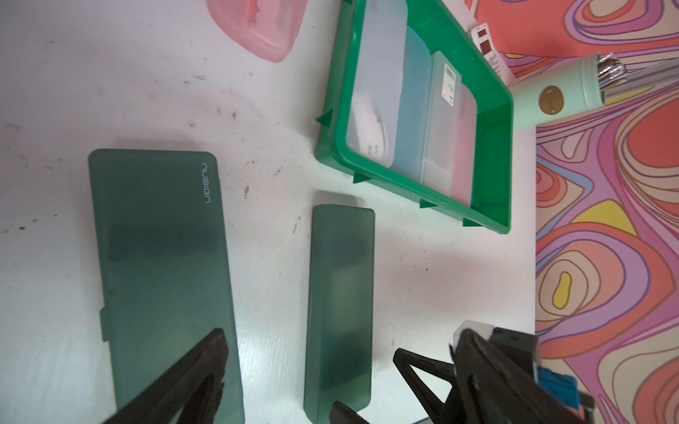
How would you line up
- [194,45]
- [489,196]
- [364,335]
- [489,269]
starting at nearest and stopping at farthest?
[194,45] → [364,335] → [489,196] → [489,269]

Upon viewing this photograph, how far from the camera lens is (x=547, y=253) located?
68.1 centimetres

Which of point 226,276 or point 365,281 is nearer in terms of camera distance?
point 226,276

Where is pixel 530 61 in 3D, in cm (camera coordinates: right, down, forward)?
(49.7, -35.8, 61.8)

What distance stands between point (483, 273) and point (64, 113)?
584mm

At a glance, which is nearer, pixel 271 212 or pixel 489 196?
pixel 271 212

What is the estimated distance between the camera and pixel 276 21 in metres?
0.215

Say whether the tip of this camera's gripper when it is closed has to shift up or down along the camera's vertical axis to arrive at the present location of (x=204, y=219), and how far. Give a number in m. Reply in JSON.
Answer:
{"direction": "up", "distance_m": 0.043}

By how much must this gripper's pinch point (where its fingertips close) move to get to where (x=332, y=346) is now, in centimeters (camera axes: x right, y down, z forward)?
(-0.8, 7.4, 13.3)

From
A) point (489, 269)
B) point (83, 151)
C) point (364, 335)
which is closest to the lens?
point (83, 151)

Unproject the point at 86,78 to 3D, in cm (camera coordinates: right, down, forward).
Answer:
(-16.6, -7.9, 15.5)

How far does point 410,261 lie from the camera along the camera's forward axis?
33.6cm

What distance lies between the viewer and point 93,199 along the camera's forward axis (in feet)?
0.449

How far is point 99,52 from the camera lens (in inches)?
6.25

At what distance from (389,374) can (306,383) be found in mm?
127

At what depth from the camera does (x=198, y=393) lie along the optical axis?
0.266 ft

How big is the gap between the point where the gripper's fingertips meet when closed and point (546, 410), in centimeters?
6.3

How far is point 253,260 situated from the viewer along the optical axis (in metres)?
0.211

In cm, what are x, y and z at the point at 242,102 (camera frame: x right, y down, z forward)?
(-8.7, -8.8, 21.2)

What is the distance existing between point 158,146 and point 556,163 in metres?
0.950

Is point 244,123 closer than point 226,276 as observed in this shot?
No

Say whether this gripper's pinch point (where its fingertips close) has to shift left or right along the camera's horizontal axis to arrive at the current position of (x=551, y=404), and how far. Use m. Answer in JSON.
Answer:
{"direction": "right", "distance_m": 0.052}

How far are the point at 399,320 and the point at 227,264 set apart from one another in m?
0.236

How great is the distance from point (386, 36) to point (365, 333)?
1.021 feet

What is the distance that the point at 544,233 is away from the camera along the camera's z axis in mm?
696

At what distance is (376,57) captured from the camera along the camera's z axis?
0.263 m

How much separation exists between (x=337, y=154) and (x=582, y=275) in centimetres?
78.0
